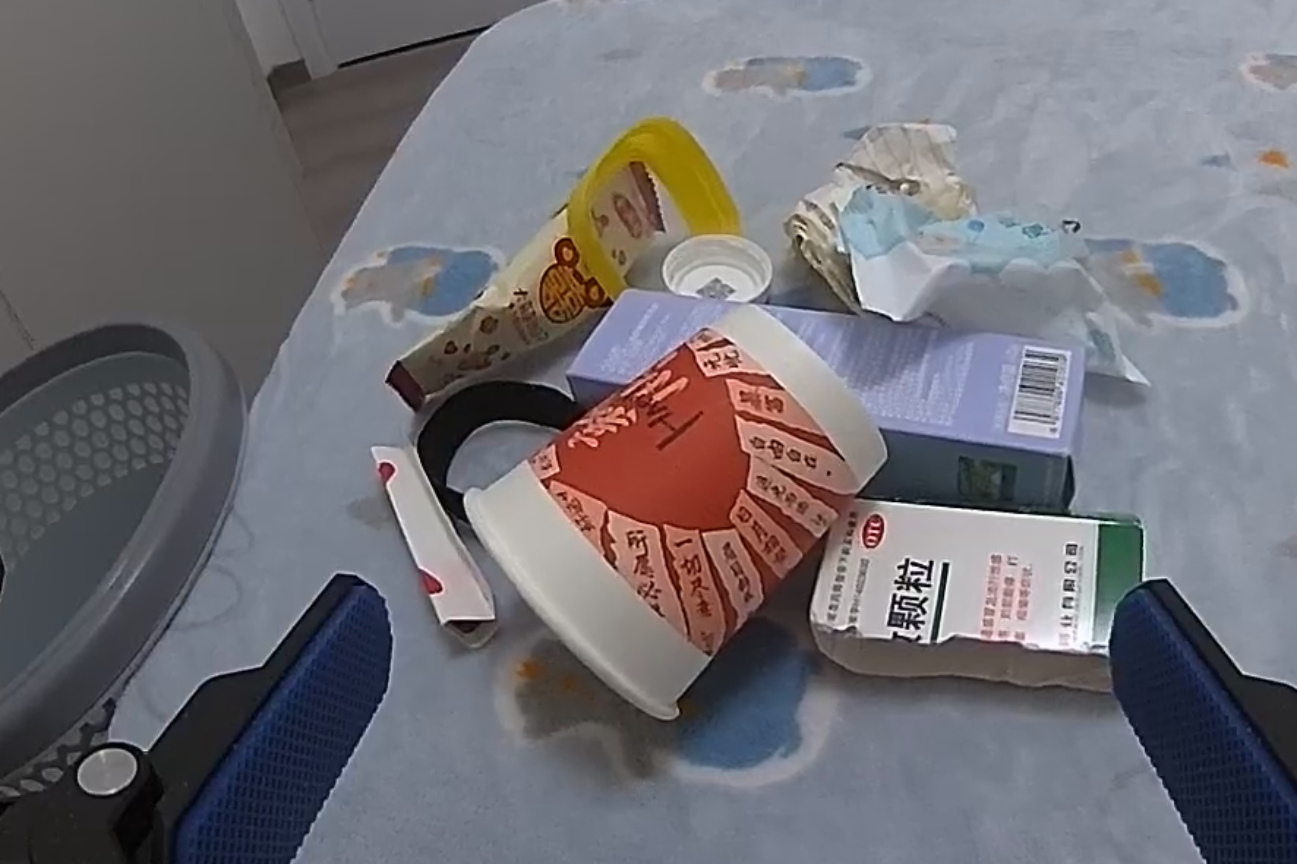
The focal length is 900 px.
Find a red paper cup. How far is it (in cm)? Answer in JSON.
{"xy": [690, 492], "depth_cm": 18.4}
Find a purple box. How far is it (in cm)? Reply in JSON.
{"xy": [974, 413], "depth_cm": 23.7}
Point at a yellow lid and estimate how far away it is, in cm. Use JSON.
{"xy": [665, 148], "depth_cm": 33.8}
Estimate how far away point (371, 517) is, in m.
0.280
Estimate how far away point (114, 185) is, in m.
0.716
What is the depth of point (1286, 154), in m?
0.364
